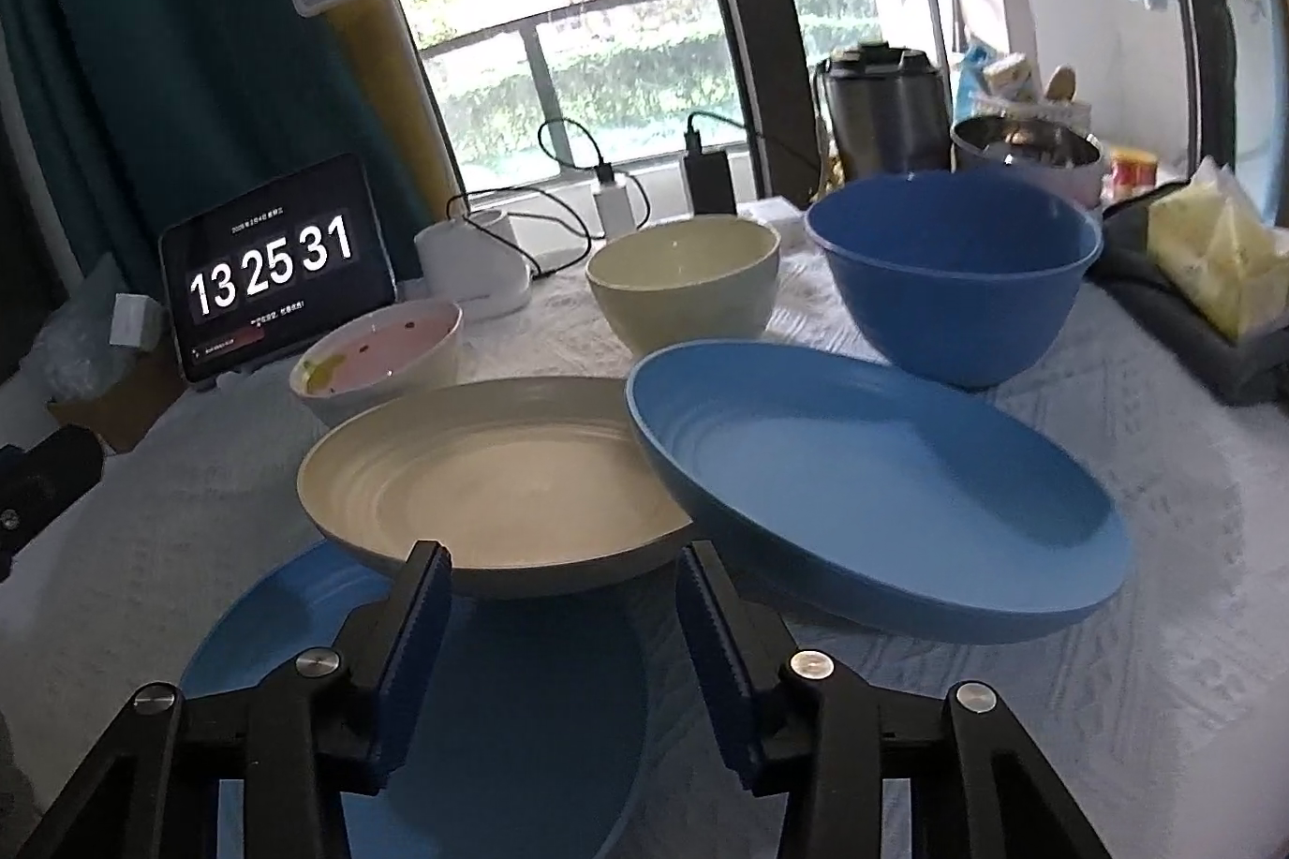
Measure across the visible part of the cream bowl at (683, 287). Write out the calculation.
Physical span ≈ 10.3 cm
Edge pixels: (595, 300), (779, 268)
Span in the image = √((779 - 595)² + (300 - 268)²) = 187 px
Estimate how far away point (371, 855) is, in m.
0.138
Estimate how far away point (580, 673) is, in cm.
18.3
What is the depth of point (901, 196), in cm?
29.3
